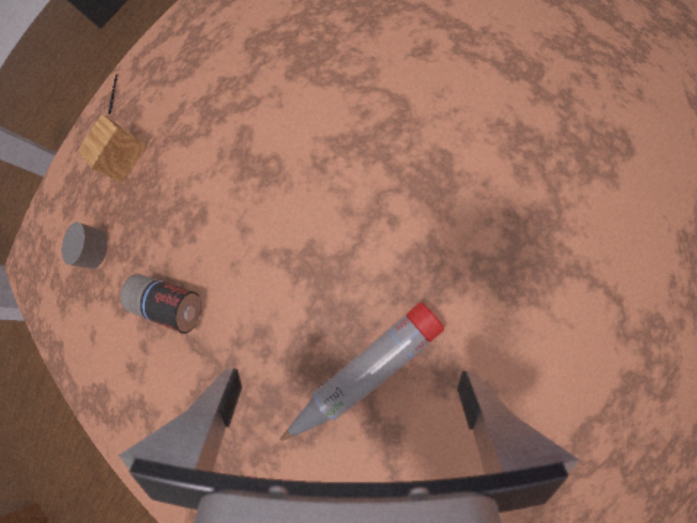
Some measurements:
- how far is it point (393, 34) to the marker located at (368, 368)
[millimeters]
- The distance is about 220 millimeters.
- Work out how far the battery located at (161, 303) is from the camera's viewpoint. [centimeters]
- About 17.9 centimeters.
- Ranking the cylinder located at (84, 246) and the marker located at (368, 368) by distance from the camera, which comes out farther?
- Farther: the cylinder
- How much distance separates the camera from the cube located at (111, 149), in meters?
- The cube located at (111, 149) sits about 0.209 meters away.
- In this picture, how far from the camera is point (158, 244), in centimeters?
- The depth is 21.7 centimeters.
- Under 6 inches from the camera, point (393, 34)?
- No.
